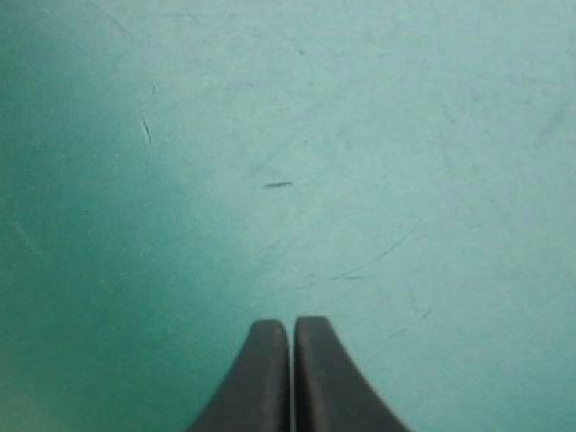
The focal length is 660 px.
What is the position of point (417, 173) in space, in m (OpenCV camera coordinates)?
(0.046, -0.015, 0.232)

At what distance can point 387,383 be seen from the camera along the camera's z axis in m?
0.216

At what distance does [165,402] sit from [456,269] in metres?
0.106

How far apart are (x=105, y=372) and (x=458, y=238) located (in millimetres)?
126

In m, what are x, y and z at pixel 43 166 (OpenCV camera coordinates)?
(-0.086, -0.017, 0.231)

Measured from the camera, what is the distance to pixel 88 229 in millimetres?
226

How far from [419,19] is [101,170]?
130 mm

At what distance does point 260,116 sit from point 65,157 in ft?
0.230

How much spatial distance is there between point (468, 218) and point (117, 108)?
0.429 feet

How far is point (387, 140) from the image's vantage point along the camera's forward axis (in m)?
0.235

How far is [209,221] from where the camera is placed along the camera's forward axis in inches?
8.95

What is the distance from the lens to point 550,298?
223mm

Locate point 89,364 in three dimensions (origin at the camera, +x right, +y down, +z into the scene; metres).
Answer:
(-0.064, 0.048, 0.216)

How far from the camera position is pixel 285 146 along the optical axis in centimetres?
23.4

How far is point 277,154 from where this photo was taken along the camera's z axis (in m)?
0.233

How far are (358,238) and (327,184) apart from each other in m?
0.022

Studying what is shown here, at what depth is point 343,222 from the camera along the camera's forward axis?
0.748 ft

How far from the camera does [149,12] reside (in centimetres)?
24.6
